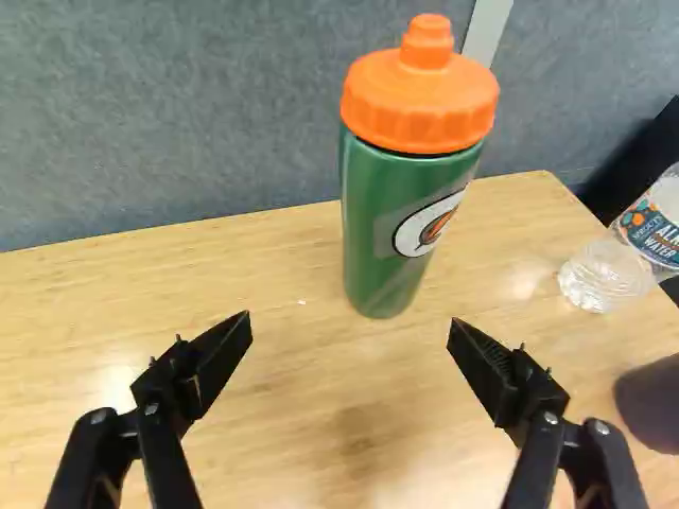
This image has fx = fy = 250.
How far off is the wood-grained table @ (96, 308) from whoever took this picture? 26.9 centimetres.
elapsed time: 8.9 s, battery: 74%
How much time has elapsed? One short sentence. 8.9 seconds have elapsed.
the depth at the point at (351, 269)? I'd say 20.6 centimetres.
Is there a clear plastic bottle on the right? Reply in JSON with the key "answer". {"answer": "yes"}
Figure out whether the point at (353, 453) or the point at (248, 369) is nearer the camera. That would be the point at (353, 453).
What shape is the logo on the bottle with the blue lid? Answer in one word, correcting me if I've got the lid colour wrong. Orange
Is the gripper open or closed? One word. Open
